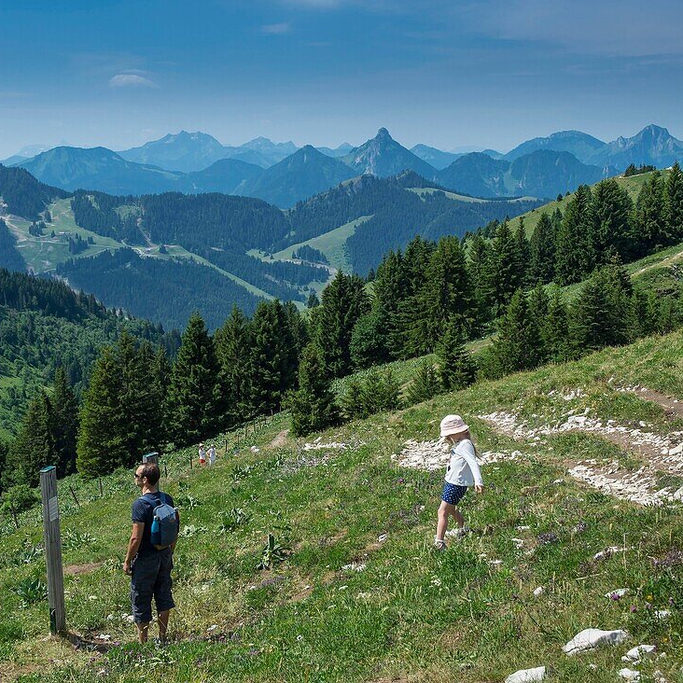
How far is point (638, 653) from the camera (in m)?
6.277
